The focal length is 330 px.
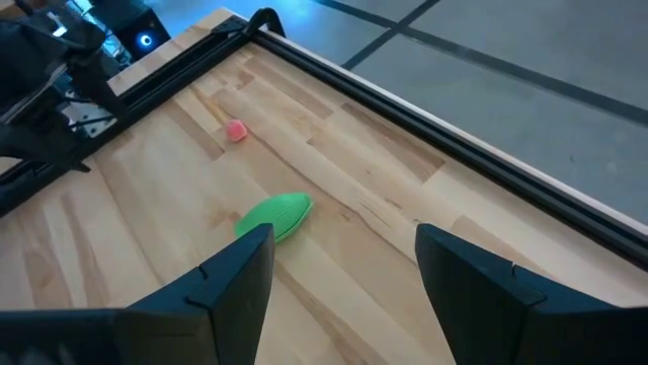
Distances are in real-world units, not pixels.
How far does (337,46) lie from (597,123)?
1.428 metres

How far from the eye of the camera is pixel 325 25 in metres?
2.256

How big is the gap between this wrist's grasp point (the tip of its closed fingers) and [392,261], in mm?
250

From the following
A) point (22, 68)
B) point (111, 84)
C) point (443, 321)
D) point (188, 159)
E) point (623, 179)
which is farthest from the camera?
point (623, 179)

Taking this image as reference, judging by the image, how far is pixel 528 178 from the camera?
348 millimetres

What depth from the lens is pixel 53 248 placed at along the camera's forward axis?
1.501ft

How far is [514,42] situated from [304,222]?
188.8 cm

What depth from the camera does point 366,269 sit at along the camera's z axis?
34.4 centimetres

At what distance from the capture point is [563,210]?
1.056 ft

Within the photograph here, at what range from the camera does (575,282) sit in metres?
0.295

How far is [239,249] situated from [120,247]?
0.432 m

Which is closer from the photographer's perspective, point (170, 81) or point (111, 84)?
point (170, 81)

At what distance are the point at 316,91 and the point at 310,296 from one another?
0.313 meters

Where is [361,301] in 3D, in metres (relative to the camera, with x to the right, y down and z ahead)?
(0.038, 0.118, 0.328)

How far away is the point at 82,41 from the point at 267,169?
0.807ft

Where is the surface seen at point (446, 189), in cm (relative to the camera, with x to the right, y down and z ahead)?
(13.9, 0.7, 37.5)

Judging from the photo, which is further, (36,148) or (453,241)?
(36,148)

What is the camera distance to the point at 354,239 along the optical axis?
365 millimetres

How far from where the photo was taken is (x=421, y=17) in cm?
205.3

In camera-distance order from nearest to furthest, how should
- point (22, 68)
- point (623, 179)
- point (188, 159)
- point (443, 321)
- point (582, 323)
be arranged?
point (582, 323) < point (443, 321) < point (22, 68) < point (188, 159) < point (623, 179)

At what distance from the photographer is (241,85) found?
571 millimetres

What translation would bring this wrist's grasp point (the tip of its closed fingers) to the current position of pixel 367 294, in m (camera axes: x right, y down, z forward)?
(0.033, 0.093, 0.221)

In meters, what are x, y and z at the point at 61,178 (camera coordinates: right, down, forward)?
(-0.434, -0.007, 0.539)

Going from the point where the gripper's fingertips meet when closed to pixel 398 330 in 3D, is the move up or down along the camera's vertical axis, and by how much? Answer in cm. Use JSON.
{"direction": "down", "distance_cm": 11.8}

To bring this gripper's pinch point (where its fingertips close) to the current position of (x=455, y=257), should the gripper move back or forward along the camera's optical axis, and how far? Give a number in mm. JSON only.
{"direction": "back", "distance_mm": 27}

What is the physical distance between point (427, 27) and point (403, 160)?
1.901m

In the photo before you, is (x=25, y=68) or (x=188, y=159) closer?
(x=25, y=68)
